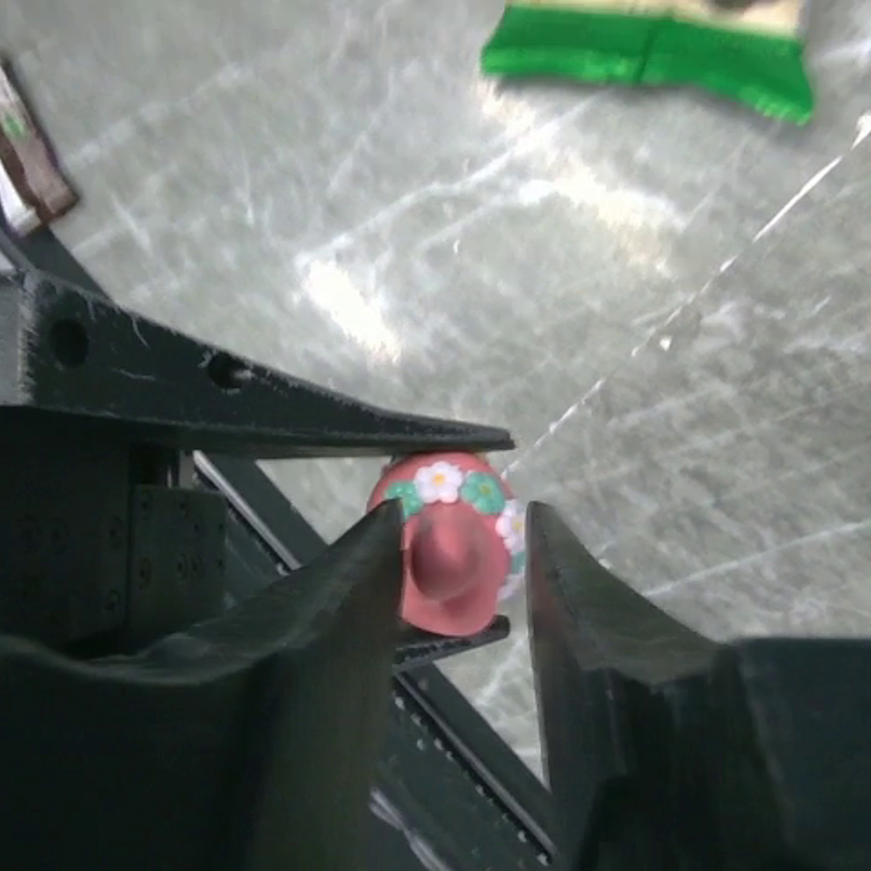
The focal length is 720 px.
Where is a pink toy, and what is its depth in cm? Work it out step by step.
Location: (461, 512)
Opposite edges: (429, 455), (482, 628)
Apparent size = √((482 - 429)² + (628 - 455)²) = 181 px
Actual size ≈ 4.2 cm
Depth = focal length × actual size / apparent size = 720 × 4.2 / 181 = 16.7 cm
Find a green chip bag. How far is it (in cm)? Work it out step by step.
Location: (735, 49)
Opposite edges: (483, 61), (802, 61)
Apparent size = 802 - 483 = 319 px
Actual size ≈ 17.2 cm
Depth = focal length × actual size / apparent size = 720 × 17.2 / 319 = 38.8 cm
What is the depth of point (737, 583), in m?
0.43
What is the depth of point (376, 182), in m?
0.46
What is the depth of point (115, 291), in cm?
51.1
